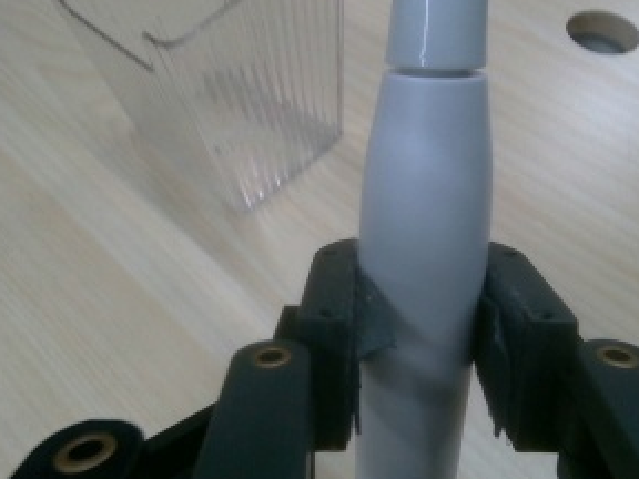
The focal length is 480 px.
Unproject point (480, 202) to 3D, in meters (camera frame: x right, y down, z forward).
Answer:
(0.028, -0.006, 0.081)

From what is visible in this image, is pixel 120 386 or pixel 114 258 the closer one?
pixel 120 386

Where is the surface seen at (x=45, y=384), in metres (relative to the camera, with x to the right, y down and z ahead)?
(-0.118, 0.063, 0.220)

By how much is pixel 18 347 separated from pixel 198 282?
83mm

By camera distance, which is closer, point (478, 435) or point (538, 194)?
point (478, 435)

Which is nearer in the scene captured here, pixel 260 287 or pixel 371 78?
pixel 260 287

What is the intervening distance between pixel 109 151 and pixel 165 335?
0.12m

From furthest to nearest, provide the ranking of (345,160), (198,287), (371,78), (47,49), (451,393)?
(47,49) → (371,78) → (345,160) → (198,287) → (451,393)

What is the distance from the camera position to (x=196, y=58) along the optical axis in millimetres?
173

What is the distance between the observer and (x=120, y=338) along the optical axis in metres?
0.23

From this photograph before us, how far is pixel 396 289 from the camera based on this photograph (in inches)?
3.34

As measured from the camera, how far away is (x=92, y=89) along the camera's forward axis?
32.1 centimetres

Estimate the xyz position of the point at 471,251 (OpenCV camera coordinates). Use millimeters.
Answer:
(27, 2, 83)

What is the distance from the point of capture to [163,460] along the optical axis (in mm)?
65

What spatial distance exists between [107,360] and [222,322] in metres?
0.05

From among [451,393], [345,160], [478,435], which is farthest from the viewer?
[345,160]

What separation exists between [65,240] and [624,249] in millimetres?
285

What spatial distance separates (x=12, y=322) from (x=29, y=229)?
0.173 ft

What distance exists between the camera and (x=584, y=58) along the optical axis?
305mm

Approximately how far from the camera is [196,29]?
0.546ft

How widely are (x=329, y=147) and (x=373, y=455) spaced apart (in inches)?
7.89

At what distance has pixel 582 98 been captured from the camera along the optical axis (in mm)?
286

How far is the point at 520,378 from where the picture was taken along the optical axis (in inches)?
2.82
